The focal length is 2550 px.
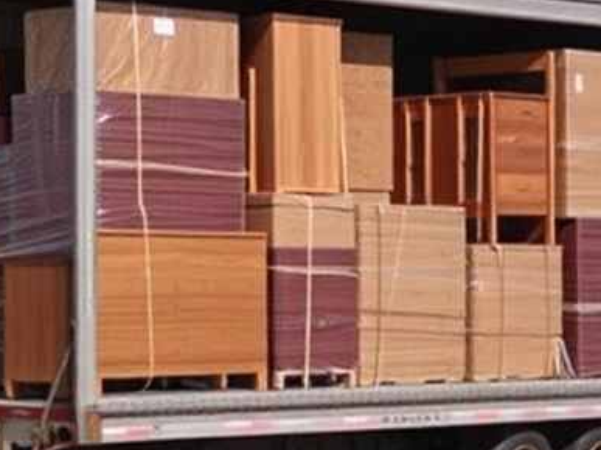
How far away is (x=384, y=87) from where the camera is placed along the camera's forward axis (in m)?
20.0

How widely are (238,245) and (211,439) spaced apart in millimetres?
1434

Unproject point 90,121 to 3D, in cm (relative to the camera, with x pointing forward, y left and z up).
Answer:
(1741, 143, 71)

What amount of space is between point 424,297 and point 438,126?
161 centimetres

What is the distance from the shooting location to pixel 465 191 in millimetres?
20824

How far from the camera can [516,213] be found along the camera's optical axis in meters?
21.0

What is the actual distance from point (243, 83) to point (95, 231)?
2.17 metres

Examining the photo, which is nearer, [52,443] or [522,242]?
[52,443]

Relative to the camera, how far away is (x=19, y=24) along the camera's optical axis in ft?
66.2

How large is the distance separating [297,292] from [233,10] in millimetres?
2310

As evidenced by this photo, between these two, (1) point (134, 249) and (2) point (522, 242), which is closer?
(1) point (134, 249)

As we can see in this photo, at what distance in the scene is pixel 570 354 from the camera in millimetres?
21382

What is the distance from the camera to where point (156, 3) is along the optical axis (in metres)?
18.6

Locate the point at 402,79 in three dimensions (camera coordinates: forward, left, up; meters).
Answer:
(22.58, -0.91, 1.29)

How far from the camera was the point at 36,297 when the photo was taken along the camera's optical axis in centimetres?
1789

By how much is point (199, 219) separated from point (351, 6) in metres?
2.77

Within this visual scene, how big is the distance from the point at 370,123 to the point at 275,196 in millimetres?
1500

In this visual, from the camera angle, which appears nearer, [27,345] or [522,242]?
[27,345]

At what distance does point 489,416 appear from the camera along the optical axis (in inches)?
804

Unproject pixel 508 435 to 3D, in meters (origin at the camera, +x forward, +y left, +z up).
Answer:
(21.05, -1.72, -1.73)

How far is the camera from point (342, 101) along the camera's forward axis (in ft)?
64.2
